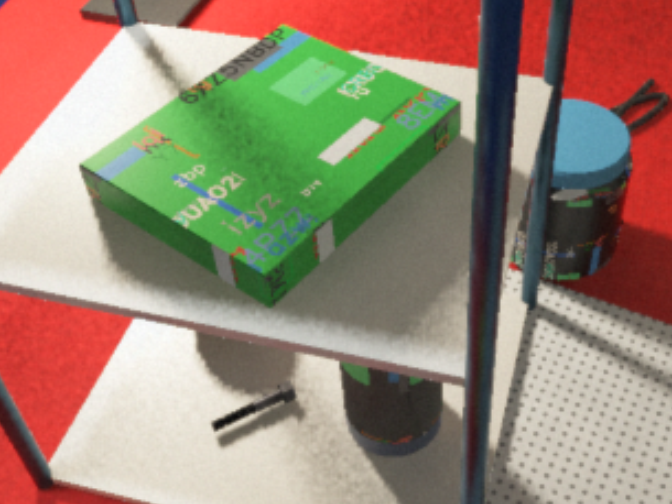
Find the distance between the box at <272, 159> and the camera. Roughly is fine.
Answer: 18 inches
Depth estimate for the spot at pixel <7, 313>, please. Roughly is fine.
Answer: 27 inches
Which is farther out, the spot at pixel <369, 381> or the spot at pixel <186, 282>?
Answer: the spot at pixel <369, 381>
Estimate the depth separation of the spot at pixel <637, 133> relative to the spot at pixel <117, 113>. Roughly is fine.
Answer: 10 inches
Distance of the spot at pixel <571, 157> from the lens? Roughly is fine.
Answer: 24 inches
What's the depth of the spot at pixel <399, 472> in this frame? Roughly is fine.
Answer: 22 inches
